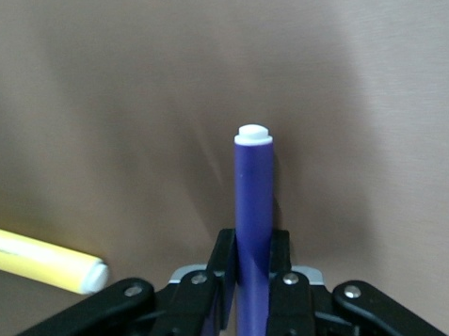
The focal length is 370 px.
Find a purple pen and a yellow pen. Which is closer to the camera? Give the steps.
Purple pen: at (253, 215), depth: about 14.1 cm
Yellow pen: at (39, 257), depth: about 16.5 cm
Comparison: 14.1 < 16.5
Answer: purple pen
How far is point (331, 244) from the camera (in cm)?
16.0
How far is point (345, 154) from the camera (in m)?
0.155
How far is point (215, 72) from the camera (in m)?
0.155
